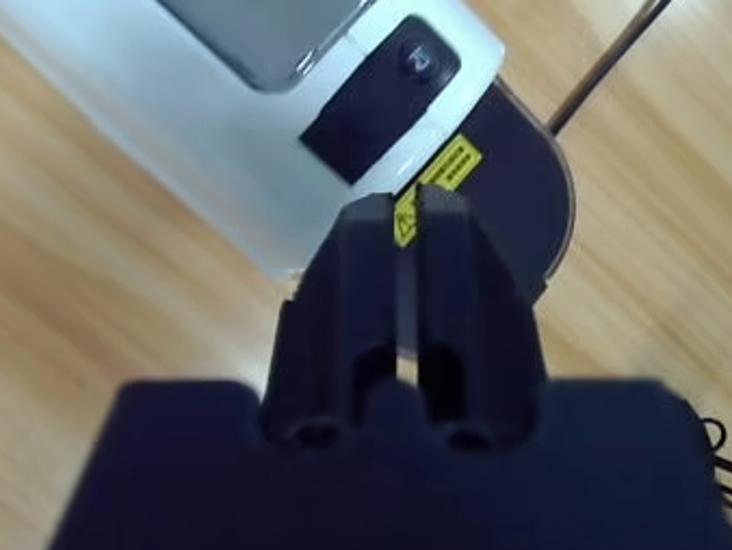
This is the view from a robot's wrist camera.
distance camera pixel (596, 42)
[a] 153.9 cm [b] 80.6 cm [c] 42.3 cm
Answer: c
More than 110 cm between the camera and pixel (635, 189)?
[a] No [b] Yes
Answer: a
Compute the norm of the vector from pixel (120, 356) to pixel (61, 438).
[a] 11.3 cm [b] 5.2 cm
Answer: b
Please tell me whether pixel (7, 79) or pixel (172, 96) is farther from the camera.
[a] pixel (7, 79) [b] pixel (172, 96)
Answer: a
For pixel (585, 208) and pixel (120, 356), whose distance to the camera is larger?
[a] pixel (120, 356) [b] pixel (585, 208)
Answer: b
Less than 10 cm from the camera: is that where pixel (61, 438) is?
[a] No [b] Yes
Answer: a
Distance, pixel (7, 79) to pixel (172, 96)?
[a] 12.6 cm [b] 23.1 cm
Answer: b
